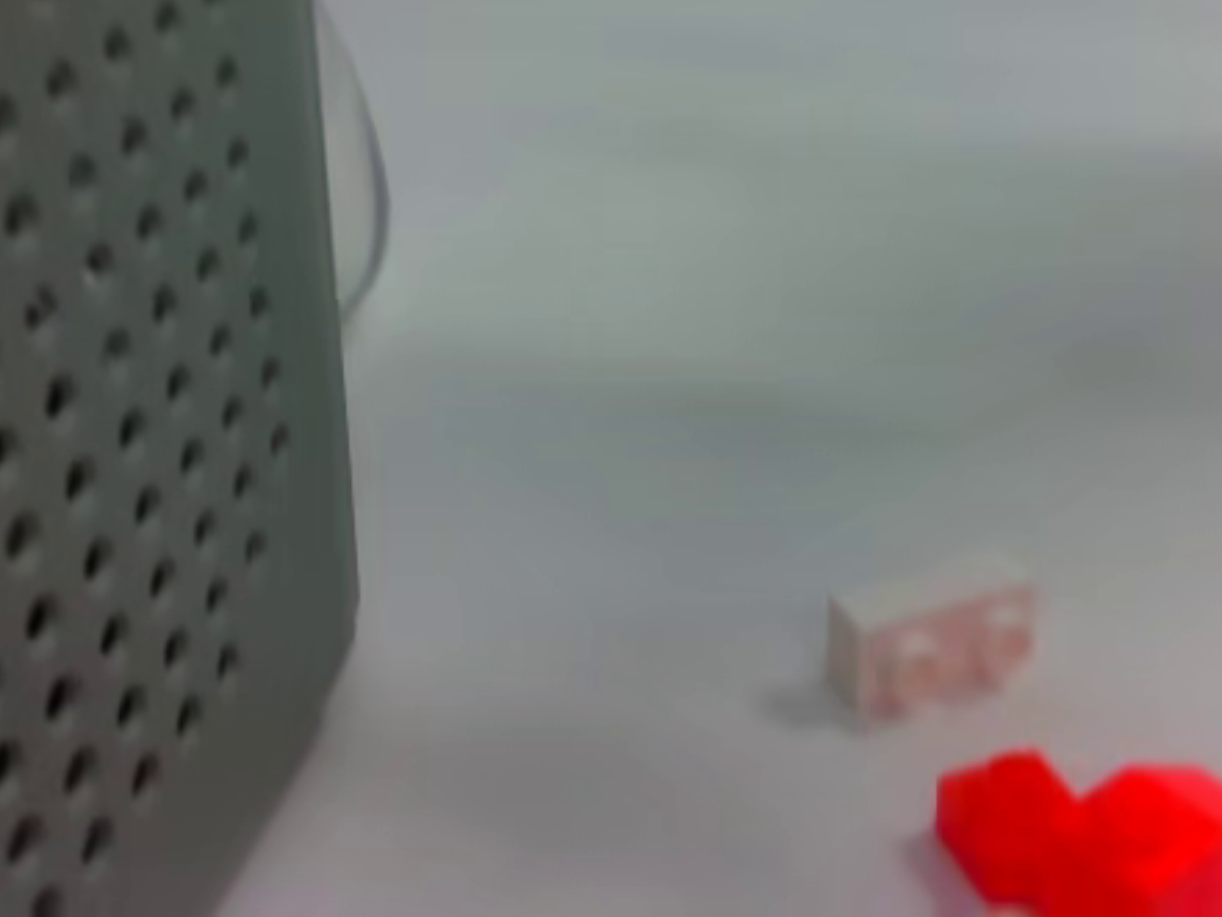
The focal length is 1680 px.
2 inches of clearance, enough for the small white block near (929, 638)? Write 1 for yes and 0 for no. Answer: 1
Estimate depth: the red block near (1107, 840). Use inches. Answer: 8.2 inches
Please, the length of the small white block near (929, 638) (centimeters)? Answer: 3.3 centimeters
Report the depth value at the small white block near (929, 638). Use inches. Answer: 10.0 inches
